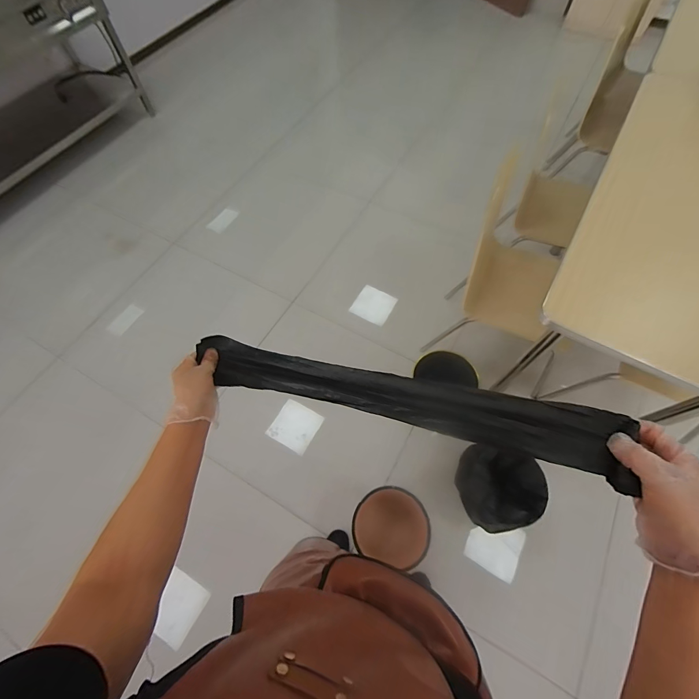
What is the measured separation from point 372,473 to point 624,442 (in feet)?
3.604

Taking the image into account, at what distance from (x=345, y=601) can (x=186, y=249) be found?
195.8 cm

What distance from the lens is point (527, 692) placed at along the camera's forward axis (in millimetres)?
1115

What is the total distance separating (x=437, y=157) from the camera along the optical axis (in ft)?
6.287

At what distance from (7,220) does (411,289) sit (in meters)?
1.825

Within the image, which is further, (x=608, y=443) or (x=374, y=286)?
(x=374, y=286)

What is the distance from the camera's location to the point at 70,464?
5.322ft

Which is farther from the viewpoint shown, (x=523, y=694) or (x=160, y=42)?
(x=160, y=42)

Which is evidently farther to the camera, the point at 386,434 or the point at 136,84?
the point at 136,84

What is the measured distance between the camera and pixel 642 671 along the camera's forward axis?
12.18 inches

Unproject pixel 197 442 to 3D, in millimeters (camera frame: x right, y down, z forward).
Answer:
(-206, 126, 477)

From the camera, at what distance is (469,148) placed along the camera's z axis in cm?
193.3

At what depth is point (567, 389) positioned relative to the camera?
1297 millimetres

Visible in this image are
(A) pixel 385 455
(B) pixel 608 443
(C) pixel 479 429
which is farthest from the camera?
(A) pixel 385 455

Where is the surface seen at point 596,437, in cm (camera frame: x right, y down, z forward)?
(25.8, 9.1, 36.7)

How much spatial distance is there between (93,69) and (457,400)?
8.614ft

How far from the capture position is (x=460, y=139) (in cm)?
192.5

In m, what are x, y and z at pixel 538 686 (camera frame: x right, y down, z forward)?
(0.598, 1.066, 1.111)

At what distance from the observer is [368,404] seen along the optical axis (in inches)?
17.66

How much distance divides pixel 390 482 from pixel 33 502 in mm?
1539

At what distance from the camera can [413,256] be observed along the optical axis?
1.800m

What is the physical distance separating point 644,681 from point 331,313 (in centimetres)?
152.3

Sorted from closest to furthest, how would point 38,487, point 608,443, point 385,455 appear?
point 608,443, point 385,455, point 38,487
